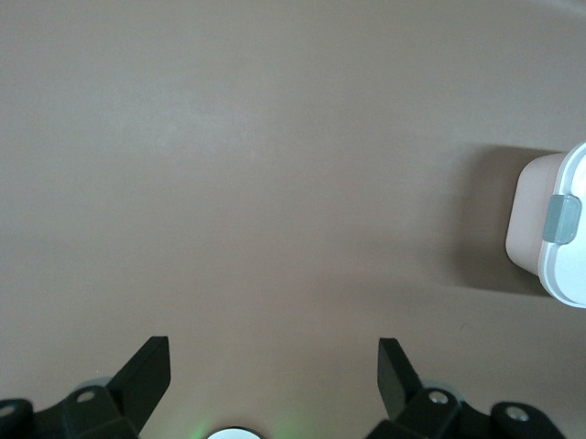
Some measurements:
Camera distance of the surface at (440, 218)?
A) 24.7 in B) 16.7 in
A
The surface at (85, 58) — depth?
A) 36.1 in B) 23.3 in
B
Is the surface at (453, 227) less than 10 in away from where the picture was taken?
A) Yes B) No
B
